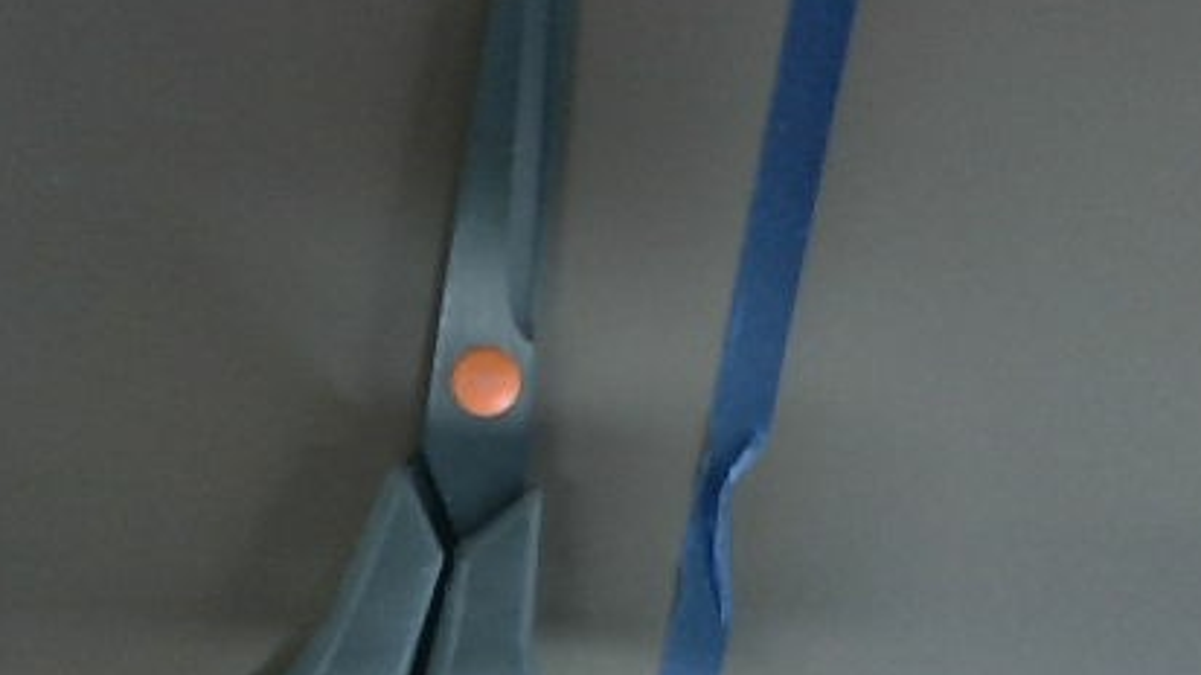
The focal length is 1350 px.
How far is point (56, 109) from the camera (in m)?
0.185
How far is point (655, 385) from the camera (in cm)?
20.5
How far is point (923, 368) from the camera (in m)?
0.210
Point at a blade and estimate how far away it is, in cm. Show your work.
Position in the image: (484, 382)
Edge pixels: (467, 158), (554, 167)
Span in pixels = sqrt((554 - 467)**2 + (167 - 158)**2) = 87 px
Real span ~ 1.3 cm
Distance = focal length * real span / span in pixels = 1350 * 1.3 / 87 = 20.2 cm
